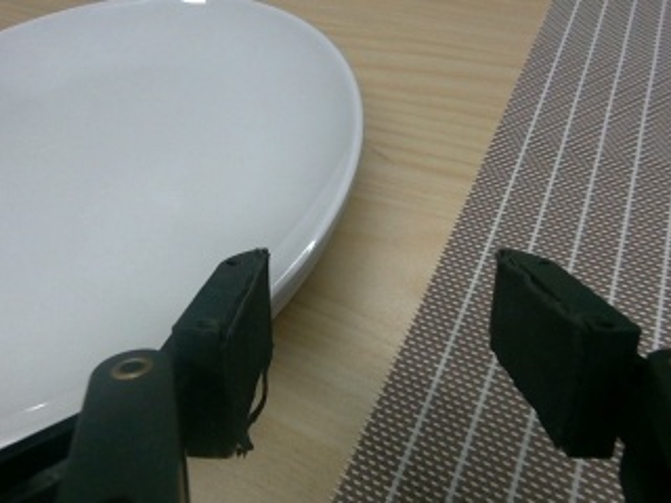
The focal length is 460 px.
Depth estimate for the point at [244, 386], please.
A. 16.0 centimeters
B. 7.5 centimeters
B
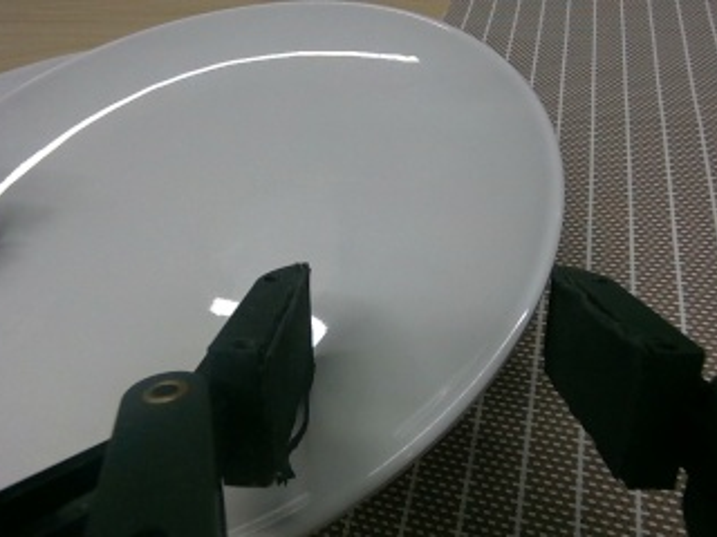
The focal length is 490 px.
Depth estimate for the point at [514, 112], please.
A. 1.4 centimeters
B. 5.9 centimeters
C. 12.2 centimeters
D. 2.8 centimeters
C
